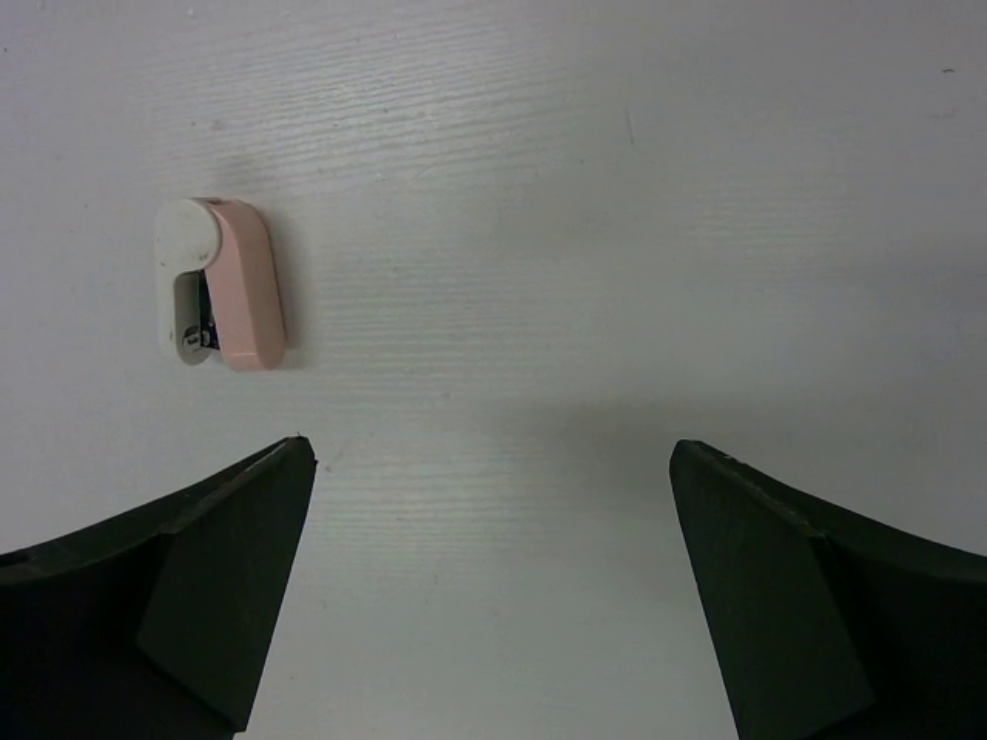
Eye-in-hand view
the pink stapler span across	4.1 centimetres.
depth at the pink stapler	21.8 centimetres.
